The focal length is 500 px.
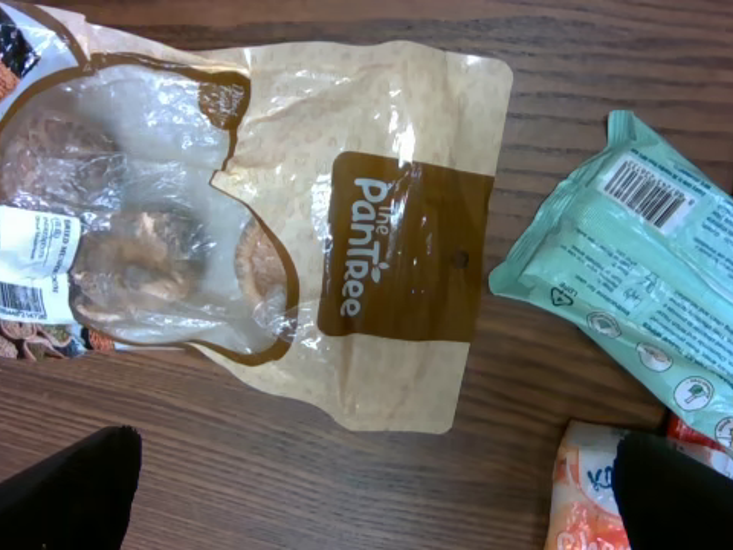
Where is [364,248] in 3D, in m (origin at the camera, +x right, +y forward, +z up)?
(-0.001, 0.187, 0.010)

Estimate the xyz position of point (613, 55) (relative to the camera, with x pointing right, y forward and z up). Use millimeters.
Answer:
(93, 183, 83)

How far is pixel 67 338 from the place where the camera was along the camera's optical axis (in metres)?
0.21

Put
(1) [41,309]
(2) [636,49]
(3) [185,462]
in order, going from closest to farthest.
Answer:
(2) [636,49] < (1) [41,309] < (3) [185,462]

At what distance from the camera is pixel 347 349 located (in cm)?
19.5

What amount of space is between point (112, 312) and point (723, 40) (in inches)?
10.16

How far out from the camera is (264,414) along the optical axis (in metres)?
0.23

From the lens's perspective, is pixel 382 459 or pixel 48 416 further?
pixel 48 416

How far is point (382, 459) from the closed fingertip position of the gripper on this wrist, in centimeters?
13.8

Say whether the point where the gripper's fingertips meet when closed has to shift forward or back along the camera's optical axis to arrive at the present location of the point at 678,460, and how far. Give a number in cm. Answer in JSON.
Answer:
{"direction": "back", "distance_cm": 1.9}

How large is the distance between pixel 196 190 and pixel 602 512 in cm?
20.1

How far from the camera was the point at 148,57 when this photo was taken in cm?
19.3

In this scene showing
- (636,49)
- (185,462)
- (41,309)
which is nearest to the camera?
(636,49)

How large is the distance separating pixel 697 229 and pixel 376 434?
150mm

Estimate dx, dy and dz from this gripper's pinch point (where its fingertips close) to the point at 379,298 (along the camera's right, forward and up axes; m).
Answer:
(0.003, 0.097, 0.025)

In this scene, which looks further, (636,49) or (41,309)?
(41,309)

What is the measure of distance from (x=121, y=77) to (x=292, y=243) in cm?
9.5

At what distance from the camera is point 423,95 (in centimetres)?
18.3

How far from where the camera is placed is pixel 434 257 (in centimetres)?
19.4

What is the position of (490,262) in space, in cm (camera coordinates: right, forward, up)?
(5.1, 20.2, 0.5)

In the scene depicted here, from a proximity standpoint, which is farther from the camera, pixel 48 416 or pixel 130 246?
pixel 48 416

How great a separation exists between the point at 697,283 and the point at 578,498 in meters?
0.09

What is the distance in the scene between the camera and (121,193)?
20.0 centimetres

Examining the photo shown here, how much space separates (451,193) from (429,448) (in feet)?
0.37

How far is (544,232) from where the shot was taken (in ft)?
0.63

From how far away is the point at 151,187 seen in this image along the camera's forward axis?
20.0 centimetres

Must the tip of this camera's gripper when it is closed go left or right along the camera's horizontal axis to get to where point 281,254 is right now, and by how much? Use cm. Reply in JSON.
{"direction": "left", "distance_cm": 3.4}
